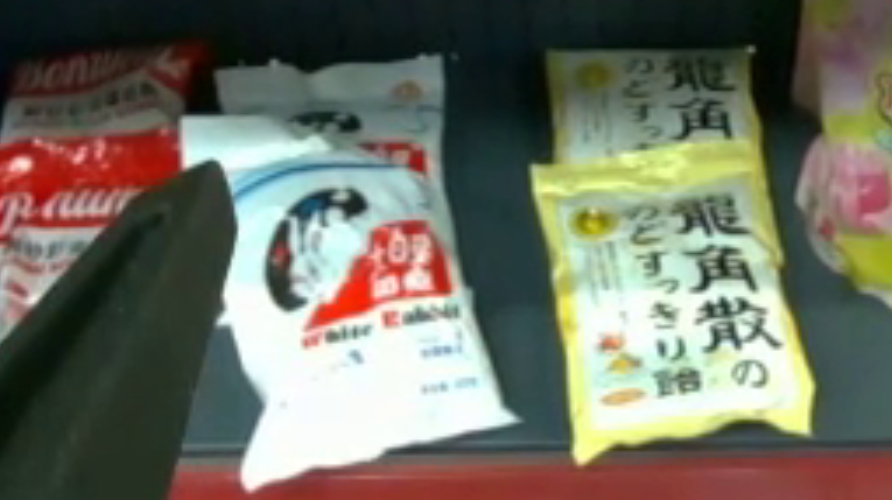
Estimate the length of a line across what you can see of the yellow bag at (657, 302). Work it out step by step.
True size ≈ 12.2 cm
Endpoints: (560, 317), (782, 283)
Apparent size = √((782 − 560)² + (317 − 283)²) = 225 px
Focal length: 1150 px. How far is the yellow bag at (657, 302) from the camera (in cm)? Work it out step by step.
Depth = focal length × true size / apparent size = 1150 × 12.2 / 225 = 62.4 cm
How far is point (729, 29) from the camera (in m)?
0.74
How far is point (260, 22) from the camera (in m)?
0.72
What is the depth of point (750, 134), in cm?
69.2
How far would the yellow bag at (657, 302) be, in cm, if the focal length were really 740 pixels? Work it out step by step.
Depth = focal length × true size / apparent size = 740 × 12.2 / 225 = 40.1 cm
